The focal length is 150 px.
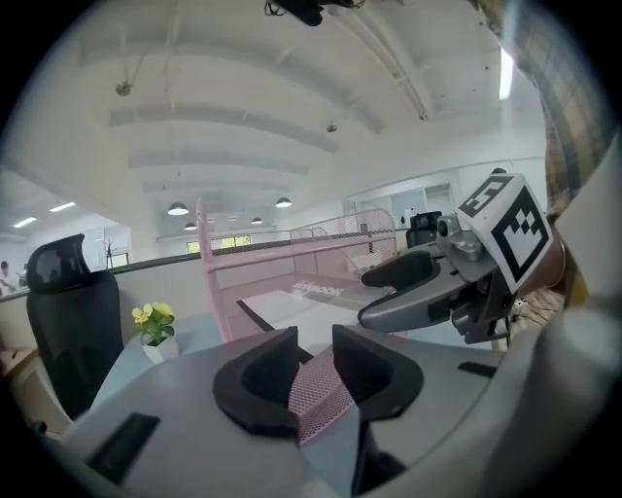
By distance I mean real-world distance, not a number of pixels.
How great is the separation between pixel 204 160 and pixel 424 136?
17.176 feet

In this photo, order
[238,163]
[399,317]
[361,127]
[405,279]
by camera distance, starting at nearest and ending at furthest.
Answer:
[399,317]
[405,279]
[361,127]
[238,163]

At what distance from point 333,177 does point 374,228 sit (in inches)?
175.81

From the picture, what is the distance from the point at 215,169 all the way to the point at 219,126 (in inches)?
54.26

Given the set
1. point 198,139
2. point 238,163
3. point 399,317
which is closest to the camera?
point 399,317

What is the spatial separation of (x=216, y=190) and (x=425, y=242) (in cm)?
540.2

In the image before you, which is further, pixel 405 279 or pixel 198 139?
pixel 198 139

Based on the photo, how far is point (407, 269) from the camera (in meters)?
0.17

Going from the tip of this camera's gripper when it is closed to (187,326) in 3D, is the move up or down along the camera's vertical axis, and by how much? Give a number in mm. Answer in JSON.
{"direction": "down", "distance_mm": 219}

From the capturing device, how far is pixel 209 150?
264.4cm

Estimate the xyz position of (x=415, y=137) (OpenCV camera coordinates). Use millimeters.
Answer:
(2280, -2547, 2410)

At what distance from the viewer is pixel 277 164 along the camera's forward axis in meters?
3.87

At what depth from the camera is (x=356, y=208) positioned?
5.29 metres

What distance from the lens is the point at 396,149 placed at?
2789 millimetres

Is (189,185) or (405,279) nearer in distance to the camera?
(405,279)

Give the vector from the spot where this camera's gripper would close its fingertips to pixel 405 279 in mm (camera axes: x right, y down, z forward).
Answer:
(113, -15, 63)

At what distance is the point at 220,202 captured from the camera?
15.115 feet

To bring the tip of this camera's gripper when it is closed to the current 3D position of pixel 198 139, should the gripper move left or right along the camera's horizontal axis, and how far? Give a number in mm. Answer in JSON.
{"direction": "left", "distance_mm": 2531}

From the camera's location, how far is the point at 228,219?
5.37m

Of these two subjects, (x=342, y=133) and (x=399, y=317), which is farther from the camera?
(x=342, y=133)

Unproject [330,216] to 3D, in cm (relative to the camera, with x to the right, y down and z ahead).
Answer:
(58.0, -117.6, 492.0)

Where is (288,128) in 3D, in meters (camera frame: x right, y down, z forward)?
(-0.582, -2.752, 2.722)

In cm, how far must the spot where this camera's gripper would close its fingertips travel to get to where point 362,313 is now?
3.6

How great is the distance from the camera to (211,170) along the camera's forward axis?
3.25 m

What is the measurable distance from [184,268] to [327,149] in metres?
4.30

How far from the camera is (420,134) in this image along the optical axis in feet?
7.60

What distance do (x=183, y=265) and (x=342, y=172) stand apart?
4337 millimetres
